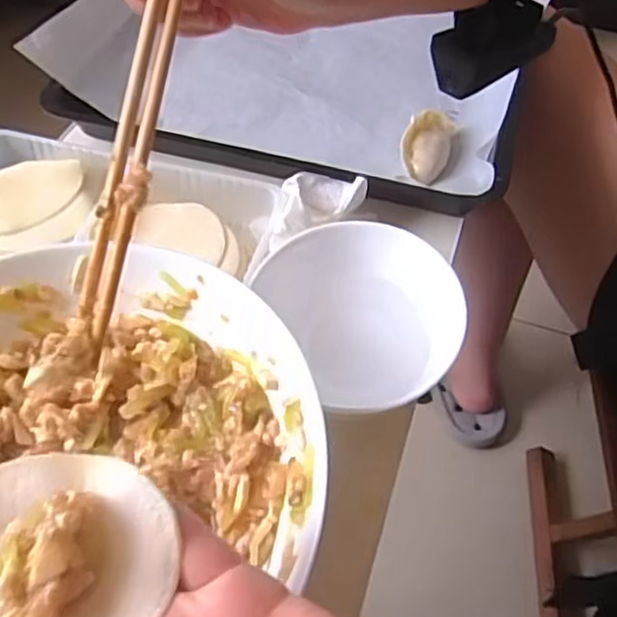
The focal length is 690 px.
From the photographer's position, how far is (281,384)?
1.060 ft

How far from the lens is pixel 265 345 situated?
1.081 ft

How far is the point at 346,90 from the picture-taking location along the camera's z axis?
0.52 metres

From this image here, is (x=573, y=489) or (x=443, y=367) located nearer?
(x=443, y=367)

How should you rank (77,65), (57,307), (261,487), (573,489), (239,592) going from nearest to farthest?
(239,592), (261,487), (57,307), (77,65), (573,489)

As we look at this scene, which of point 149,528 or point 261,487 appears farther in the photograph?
point 261,487

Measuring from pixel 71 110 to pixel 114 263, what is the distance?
28.0 centimetres

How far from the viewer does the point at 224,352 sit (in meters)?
0.35

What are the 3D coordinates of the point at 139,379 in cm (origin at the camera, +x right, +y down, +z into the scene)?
(-7.7, 3.0, 34.8)

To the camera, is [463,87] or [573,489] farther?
[573,489]

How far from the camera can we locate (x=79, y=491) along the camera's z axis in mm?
242

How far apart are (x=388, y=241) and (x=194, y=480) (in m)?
0.16

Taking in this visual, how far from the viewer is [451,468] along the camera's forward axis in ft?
2.90

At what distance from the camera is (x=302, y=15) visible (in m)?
0.28

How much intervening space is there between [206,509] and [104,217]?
0.14 m

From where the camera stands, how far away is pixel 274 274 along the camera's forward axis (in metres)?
0.39

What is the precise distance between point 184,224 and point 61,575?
242mm

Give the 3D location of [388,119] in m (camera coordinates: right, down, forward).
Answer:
(0.061, -0.143, 0.506)

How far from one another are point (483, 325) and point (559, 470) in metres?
0.21

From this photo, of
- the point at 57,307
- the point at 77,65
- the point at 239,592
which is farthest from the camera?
the point at 77,65

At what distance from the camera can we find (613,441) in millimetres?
582

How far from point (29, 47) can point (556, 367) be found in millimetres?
796

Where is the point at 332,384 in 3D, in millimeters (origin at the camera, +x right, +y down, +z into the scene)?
(15, 38, 381)
